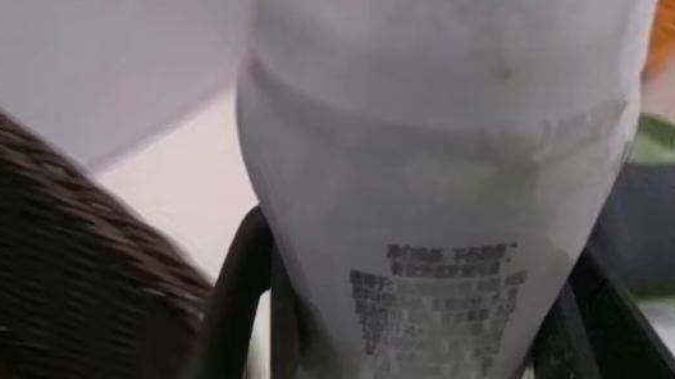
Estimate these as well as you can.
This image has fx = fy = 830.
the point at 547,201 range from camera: 109 millimeters
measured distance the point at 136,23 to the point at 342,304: 314 millimeters
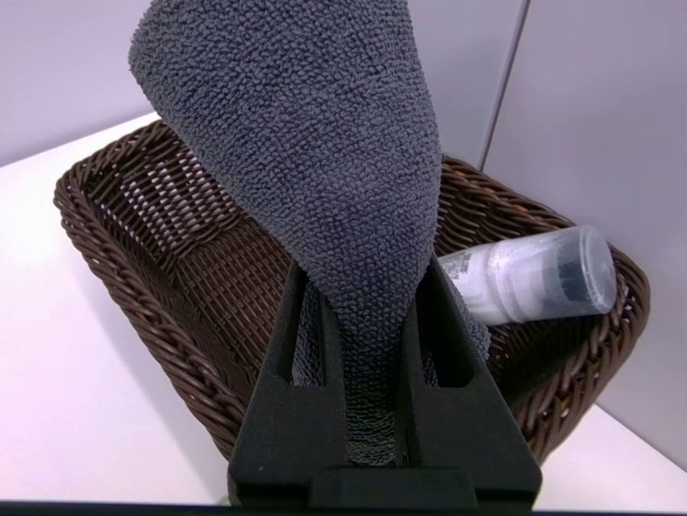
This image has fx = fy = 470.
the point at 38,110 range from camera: 453 millimeters
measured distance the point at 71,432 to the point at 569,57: 335 millimeters
